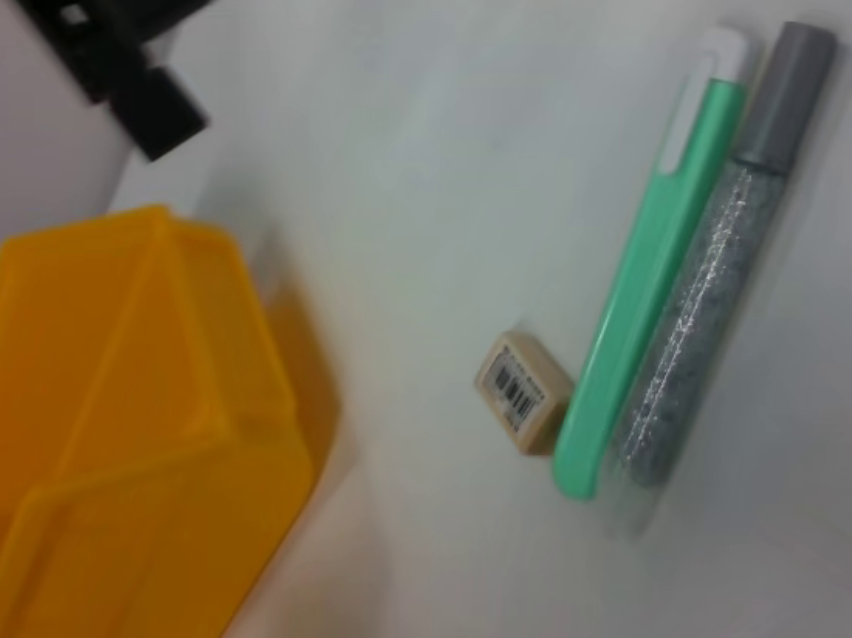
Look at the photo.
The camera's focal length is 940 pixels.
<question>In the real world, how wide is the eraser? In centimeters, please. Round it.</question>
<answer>About 3 cm.</answer>
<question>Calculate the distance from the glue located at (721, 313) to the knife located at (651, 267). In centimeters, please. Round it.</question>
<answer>About 2 cm.</answer>
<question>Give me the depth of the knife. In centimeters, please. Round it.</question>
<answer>About 24 cm.</answer>
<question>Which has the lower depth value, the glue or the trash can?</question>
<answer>The glue.</answer>
